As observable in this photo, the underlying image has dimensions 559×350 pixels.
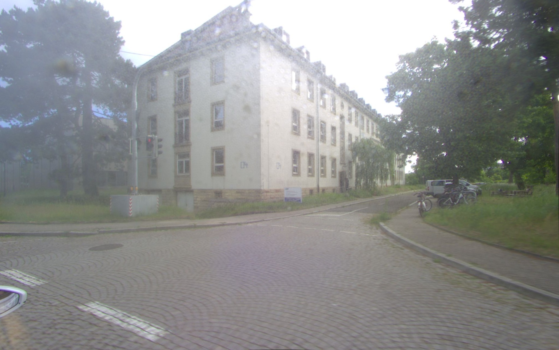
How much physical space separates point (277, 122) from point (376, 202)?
10380mm

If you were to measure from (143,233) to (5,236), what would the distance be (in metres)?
4.43

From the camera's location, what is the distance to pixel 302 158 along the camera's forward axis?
2585cm

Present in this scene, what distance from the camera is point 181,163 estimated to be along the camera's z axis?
87.6 feet

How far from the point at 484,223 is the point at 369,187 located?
1063 inches

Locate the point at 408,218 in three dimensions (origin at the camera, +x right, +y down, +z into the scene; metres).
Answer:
(5.58, 1.61, 12.44)

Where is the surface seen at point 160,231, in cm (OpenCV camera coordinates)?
(-422, 173, 1014)

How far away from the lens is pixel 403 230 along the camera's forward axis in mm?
9132

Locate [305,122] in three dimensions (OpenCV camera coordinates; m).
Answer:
(2.42, -5.20, 26.53)

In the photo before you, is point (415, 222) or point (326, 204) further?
point (326, 204)

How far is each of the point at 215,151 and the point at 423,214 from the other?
16.0 metres

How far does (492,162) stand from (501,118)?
1599 centimetres

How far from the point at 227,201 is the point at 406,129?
15803 millimetres

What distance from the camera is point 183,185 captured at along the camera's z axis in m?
24.8

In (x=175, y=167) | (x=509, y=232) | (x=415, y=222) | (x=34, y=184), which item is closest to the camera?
(x=509, y=232)

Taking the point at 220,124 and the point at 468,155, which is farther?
the point at 220,124

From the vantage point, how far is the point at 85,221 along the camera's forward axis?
11571 mm

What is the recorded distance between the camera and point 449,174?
896 inches

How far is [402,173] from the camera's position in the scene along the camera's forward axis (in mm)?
73049

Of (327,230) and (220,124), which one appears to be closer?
(327,230)

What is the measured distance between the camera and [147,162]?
27.6 meters

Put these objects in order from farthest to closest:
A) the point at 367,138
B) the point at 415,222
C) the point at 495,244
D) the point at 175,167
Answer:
the point at 367,138
the point at 175,167
the point at 415,222
the point at 495,244

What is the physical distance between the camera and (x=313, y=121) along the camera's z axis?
92.0 ft
